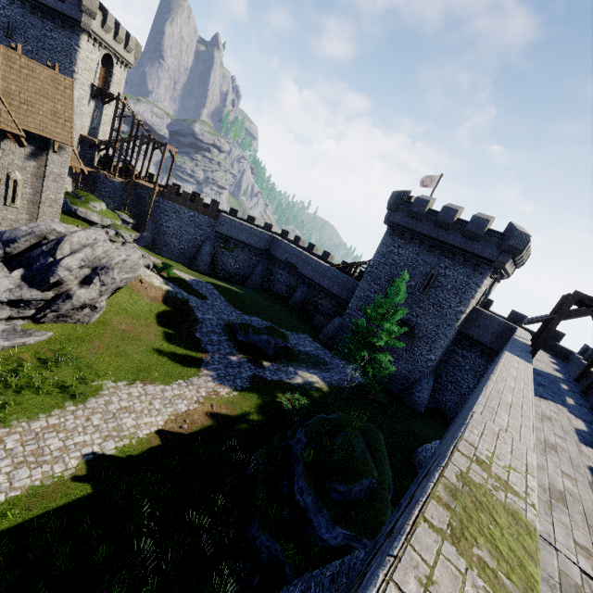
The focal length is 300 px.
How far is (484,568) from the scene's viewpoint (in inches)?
90.9

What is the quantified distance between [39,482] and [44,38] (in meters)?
44.5

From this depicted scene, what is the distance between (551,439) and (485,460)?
651cm

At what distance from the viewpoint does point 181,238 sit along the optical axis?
42.9 m

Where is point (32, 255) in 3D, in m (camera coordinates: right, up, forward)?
(-12.99, 2.03, 14.61)

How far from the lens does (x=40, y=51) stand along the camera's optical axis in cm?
3238

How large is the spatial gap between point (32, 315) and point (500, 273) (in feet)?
116

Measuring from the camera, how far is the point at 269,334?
24453mm

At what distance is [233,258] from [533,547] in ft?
143

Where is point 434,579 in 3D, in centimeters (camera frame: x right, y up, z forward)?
(96, -197, 206)

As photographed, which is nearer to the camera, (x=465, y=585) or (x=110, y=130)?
(x=465, y=585)

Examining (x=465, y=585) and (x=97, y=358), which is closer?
(x=465, y=585)

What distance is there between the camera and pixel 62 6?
30875 millimetres

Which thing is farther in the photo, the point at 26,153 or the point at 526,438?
the point at 26,153

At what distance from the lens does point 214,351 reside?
21938mm

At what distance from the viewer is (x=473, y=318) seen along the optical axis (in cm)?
2667

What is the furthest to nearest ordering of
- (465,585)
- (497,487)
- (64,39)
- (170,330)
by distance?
(64,39) > (170,330) > (497,487) > (465,585)

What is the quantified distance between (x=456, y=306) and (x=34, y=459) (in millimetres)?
27887

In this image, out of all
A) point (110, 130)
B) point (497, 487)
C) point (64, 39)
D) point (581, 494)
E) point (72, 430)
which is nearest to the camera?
point (497, 487)

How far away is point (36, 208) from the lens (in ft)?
55.9

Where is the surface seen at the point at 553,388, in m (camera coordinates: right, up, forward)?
(11.93, -4.28, 13.76)

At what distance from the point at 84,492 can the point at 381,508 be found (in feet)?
37.7

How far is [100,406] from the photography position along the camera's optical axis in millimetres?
14000
